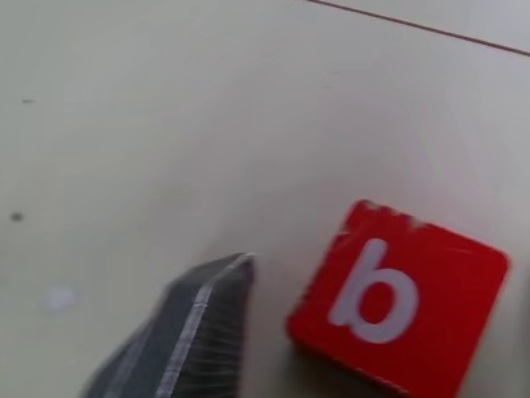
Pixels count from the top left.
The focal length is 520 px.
The camera is separated from the red block by 88 millimeters.
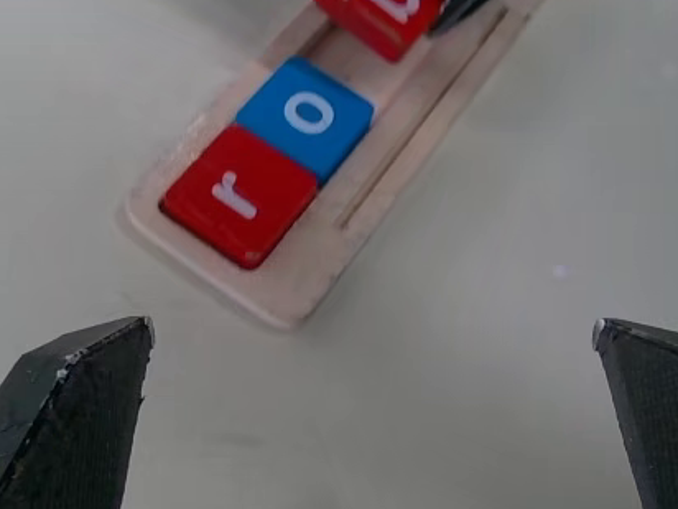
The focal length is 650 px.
The camera is separated from the blue block by 188 millimeters.
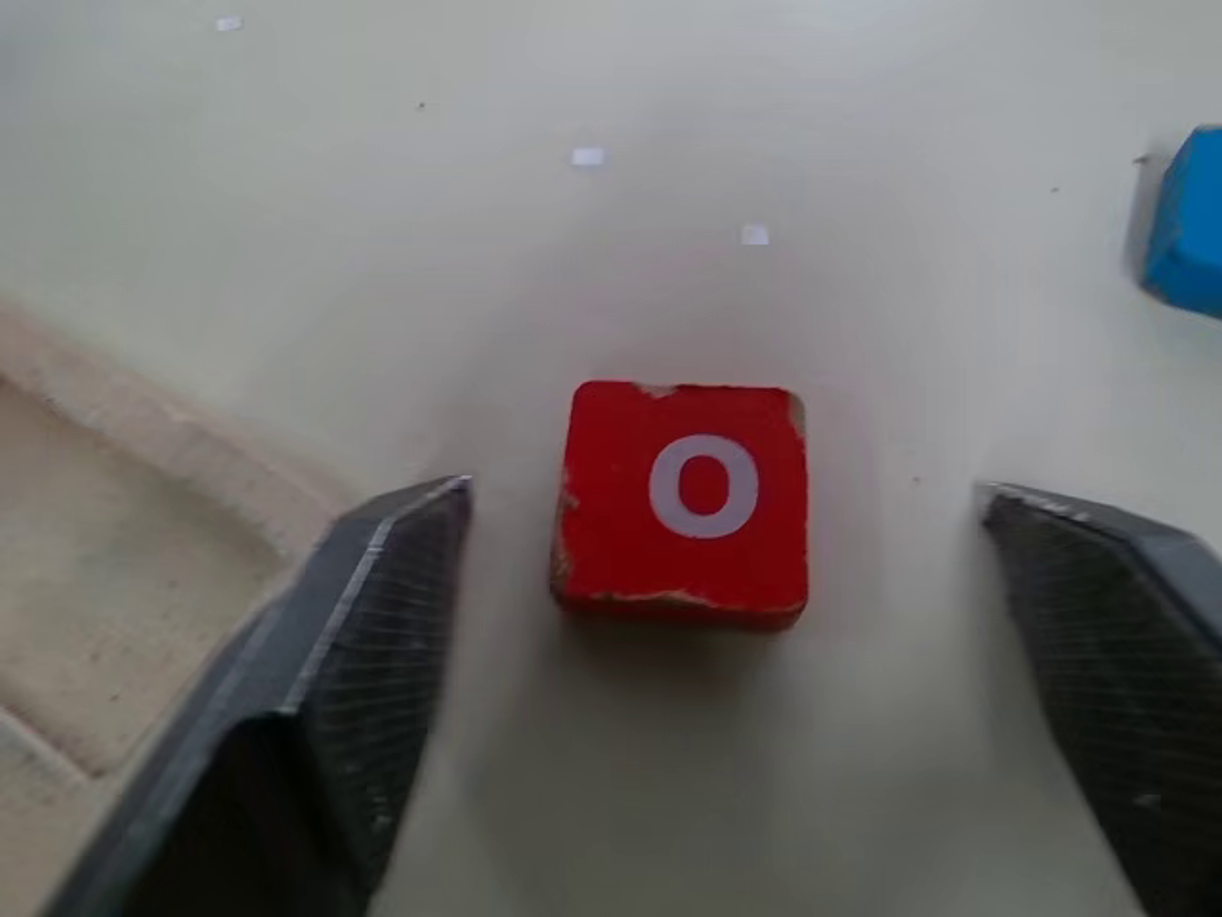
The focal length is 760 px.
The camera is separated from the blue block seen at (1186, 239) by 114 millimeters.
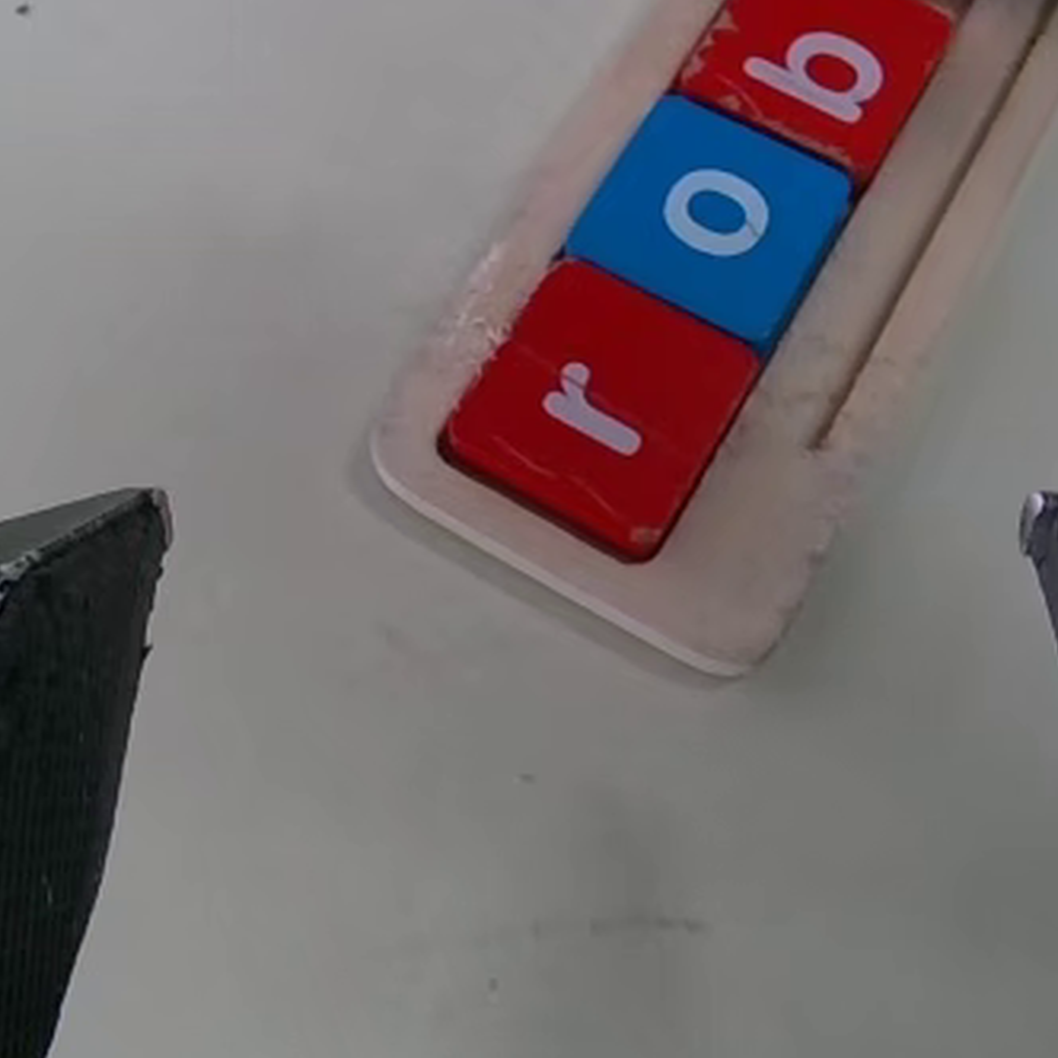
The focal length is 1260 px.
The camera is separated from the blue block seen at (721, 218) by 176 millimeters.
